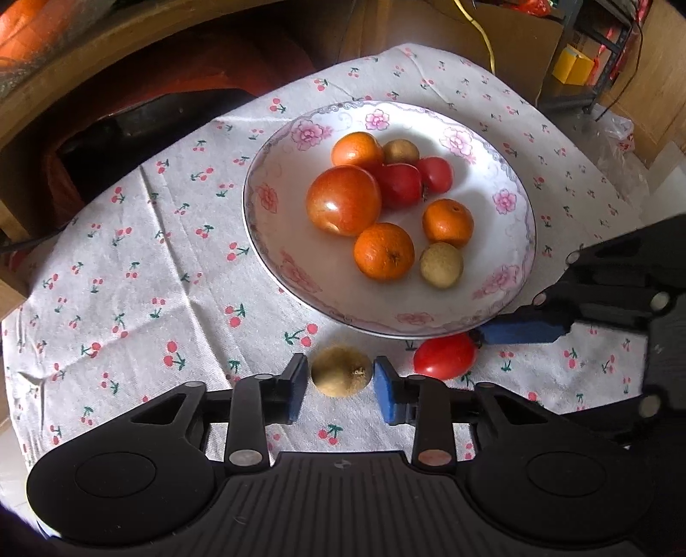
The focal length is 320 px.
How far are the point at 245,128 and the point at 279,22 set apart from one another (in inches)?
11.18

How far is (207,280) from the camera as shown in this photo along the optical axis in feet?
0.610

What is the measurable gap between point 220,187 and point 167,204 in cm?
4.3

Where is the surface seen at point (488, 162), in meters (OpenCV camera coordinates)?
(0.107, -0.093, 0.205)

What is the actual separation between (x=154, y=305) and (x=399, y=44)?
35.3 centimetres

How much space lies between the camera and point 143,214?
20.7 centimetres

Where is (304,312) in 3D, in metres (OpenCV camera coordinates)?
(-0.022, 0.013, 0.183)

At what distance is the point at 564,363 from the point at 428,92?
27.9 centimetres

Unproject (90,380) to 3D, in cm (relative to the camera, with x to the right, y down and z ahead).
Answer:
(-16.1, 5.8, 15.3)

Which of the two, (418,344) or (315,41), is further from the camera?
(315,41)

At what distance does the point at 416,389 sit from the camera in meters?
0.110

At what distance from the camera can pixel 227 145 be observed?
0.238 meters

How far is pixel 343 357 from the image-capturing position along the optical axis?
0.151 meters

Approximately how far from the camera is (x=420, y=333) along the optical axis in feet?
0.473

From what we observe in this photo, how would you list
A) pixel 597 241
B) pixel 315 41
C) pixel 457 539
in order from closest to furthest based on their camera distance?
pixel 457 539, pixel 597 241, pixel 315 41

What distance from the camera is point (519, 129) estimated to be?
267 millimetres

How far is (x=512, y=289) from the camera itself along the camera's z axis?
159 millimetres

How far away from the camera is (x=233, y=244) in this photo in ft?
0.653

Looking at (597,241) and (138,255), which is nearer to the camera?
(138,255)

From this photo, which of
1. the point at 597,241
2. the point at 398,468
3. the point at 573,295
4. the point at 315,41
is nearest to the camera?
the point at 398,468

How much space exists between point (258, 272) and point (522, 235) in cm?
16.7

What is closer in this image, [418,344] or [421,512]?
[421,512]

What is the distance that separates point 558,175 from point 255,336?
0.302m
